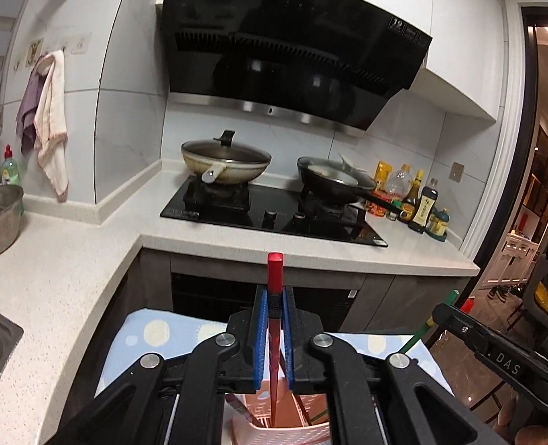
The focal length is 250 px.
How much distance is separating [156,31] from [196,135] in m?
0.525

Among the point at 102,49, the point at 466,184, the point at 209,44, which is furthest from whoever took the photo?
the point at 466,184

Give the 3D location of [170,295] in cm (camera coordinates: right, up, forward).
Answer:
(-31.6, -22.2, 68.1)

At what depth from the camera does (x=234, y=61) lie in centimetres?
77.4

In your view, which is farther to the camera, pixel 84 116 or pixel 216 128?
pixel 216 128

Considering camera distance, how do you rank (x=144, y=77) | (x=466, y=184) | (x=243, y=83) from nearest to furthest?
(x=144, y=77) → (x=243, y=83) → (x=466, y=184)

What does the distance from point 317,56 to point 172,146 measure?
73.3cm

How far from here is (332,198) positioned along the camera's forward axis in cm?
86.6

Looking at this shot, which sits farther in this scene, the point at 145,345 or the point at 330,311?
the point at 330,311

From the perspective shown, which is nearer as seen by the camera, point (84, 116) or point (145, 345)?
point (145, 345)

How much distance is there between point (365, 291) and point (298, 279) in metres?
0.252

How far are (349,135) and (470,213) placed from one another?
0.710m

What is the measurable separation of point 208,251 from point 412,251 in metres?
0.715

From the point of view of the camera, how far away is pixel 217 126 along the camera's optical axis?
102.5 cm

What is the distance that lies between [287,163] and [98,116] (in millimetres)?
840

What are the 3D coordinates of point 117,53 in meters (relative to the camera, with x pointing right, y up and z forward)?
(-0.395, 0.429, 0.420)

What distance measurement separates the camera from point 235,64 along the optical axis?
30.85 inches

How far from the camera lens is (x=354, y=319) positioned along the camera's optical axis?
82.1 cm

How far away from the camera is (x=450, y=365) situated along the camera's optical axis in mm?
1209

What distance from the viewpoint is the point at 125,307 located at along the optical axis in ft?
1.615

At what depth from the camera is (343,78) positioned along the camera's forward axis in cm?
81.7

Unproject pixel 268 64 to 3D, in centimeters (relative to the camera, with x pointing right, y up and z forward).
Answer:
(-2.0, 59.0, 78.9)

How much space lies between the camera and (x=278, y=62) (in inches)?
30.77
